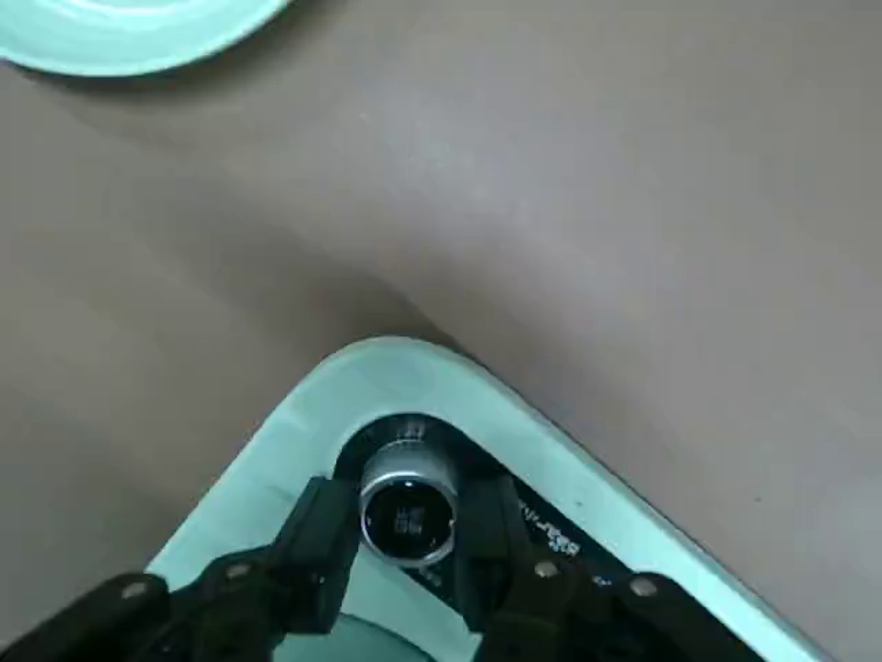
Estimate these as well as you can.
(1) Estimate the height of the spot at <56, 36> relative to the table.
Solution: 0.015 meters
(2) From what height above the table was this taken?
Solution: 0.218 meters
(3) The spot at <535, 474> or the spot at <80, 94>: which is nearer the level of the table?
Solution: the spot at <80, 94>
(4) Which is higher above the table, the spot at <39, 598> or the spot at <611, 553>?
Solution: the spot at <611, 553>
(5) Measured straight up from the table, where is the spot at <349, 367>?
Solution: 0.056 meters
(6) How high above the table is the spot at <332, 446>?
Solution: 0.056 meters
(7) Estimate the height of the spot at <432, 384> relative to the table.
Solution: 0.056 meters
